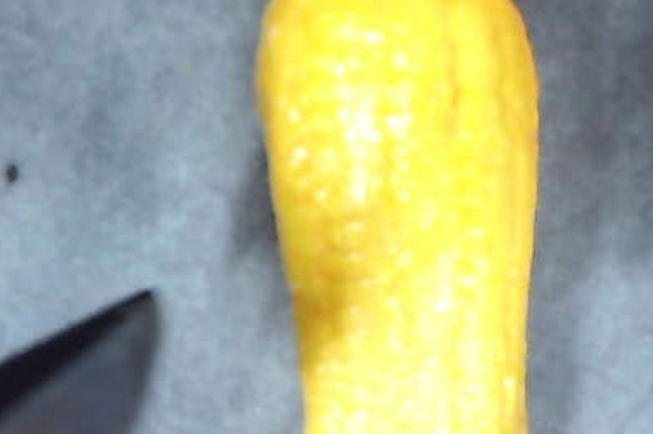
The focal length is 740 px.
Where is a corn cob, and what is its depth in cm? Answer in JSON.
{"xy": [405, 252], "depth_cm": 10.6}
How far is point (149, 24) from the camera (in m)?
0.139
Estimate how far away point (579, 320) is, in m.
0.150
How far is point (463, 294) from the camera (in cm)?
10.9
